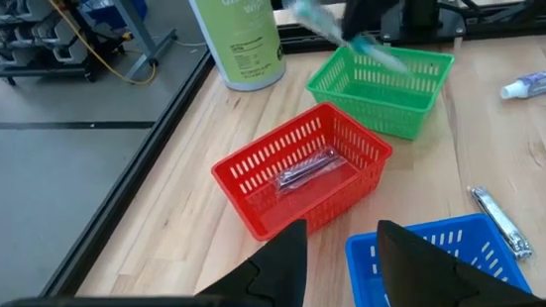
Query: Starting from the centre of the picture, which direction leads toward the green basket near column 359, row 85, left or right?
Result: right
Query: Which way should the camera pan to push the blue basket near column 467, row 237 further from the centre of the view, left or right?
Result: left
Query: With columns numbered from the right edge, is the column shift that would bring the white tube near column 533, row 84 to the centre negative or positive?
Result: positive
